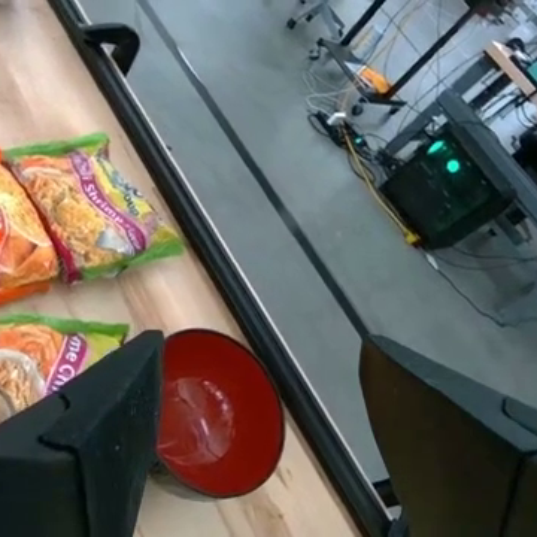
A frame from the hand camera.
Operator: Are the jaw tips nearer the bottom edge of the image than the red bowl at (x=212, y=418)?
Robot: no
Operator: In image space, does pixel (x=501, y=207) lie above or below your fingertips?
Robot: above
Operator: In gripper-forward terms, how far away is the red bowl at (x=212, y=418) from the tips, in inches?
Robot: 7.9 in
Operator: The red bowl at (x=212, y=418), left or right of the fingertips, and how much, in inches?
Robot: 0.6 in to the left
